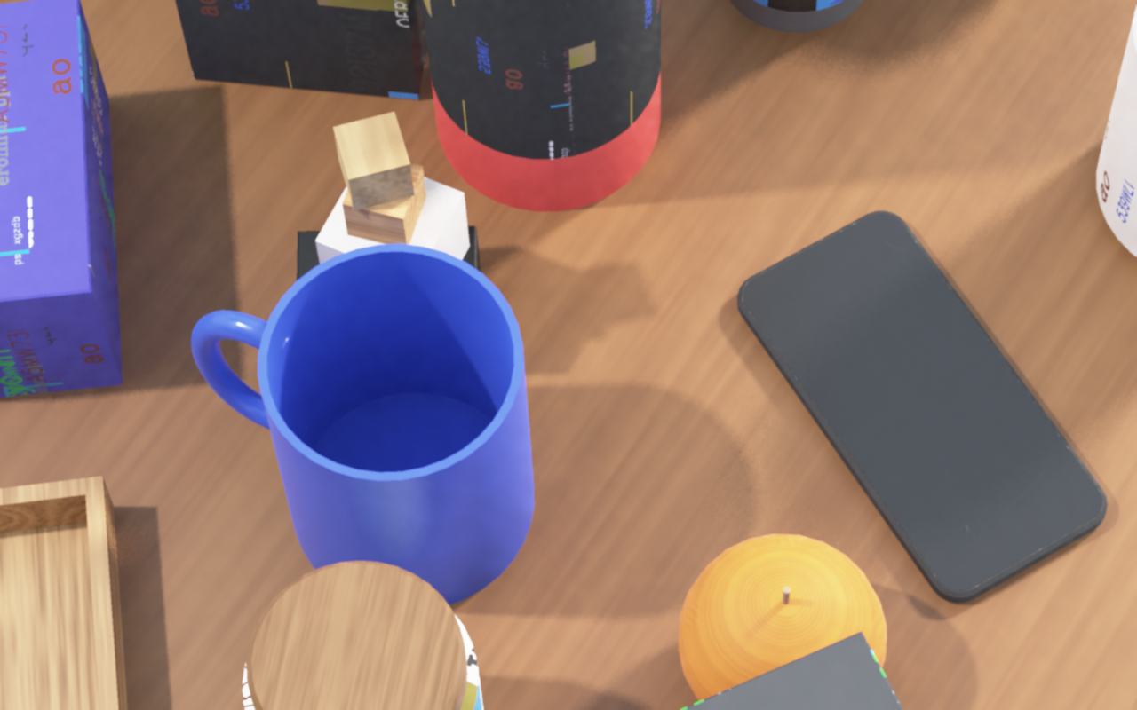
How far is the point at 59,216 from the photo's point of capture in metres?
1.15

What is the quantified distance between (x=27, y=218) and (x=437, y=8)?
6.52 inches

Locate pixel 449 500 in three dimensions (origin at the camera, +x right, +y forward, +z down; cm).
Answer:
(-4.0, 108.4, 4.9)

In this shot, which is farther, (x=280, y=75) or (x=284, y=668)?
(x=280, y=75)

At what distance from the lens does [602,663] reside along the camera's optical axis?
3.773ft

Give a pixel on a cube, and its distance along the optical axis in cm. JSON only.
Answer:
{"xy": [374, 161], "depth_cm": 110.5}

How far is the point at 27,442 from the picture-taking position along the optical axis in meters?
1.20

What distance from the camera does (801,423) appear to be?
1191 mm

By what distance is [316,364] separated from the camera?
3.754 feet

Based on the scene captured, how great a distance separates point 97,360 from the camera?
118.5cm

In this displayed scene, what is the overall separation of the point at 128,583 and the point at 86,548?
0.067 ft

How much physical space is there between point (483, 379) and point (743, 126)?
0.538 feet

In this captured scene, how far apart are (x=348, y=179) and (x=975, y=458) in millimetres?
256

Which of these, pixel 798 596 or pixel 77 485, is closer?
pixel 798 596

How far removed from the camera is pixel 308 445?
1.18 metres

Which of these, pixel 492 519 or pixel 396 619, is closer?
pixel 396 619

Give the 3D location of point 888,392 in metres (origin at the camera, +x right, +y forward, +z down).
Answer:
(0.119, 1.187, 0.014)

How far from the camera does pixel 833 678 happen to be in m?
1.02
